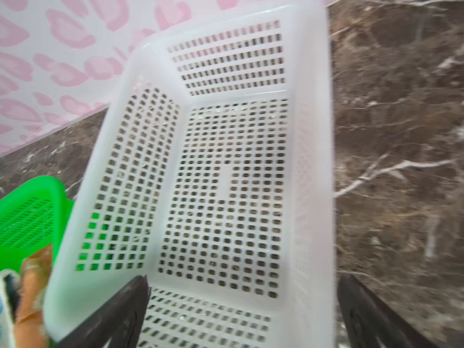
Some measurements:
To set a sponge in the same half of the image as the part of the orange towel at x=30, y=332, should the robot put it in the left or right half?
Left
Which side edge, right or left, could the orange towel at x=30, y=332 reach with the shorter sideways trip?
Left
Turned upside down by a half turn, would the image show the green basket at x=22, y=224 in its left half?
No
